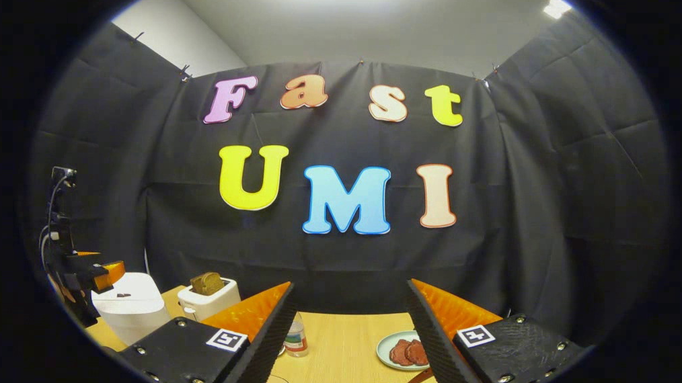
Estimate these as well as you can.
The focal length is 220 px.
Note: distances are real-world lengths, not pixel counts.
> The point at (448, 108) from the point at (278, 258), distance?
44.2 inches
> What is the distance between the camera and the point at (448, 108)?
36.6 inches
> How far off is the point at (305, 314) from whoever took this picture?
25.4 inches
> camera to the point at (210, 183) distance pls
33.1 inches
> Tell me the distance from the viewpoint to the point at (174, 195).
32.2 inches
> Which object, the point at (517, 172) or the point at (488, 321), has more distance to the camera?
the point at (517, 172)
